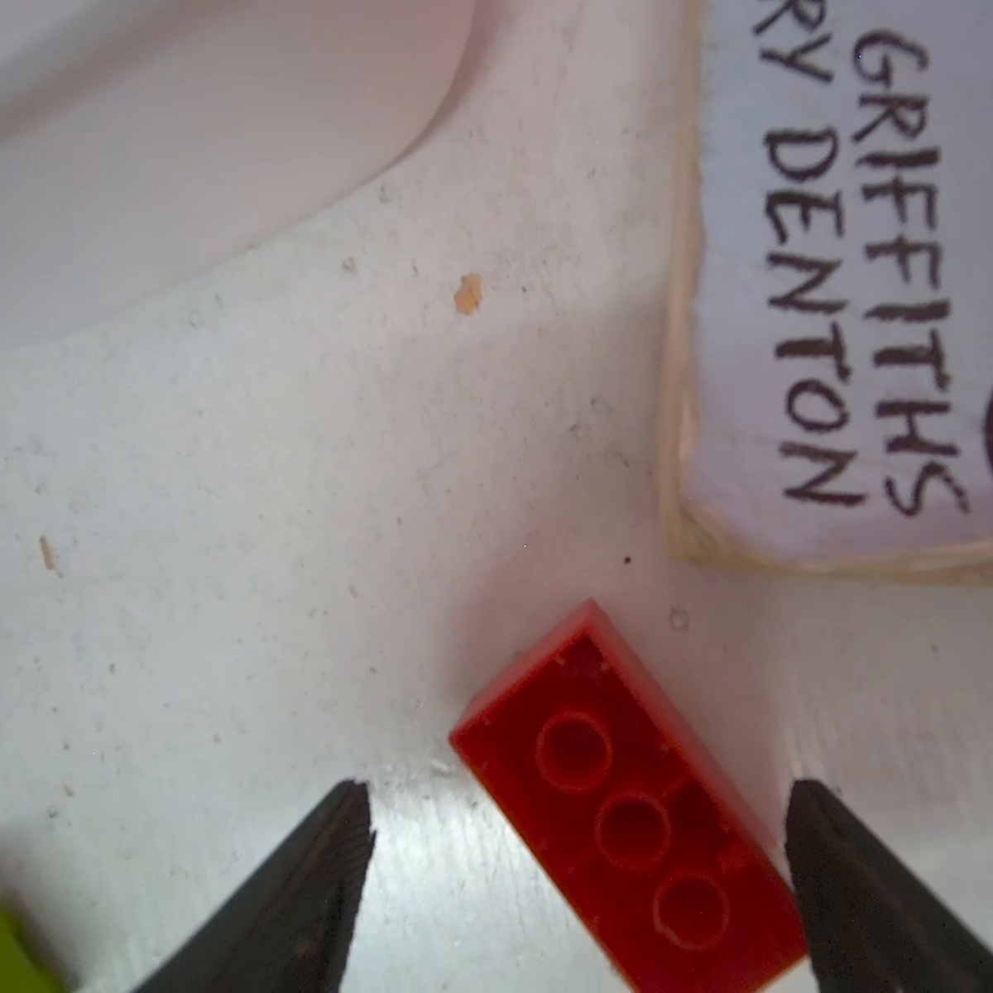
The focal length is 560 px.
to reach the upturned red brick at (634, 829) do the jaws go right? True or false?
true
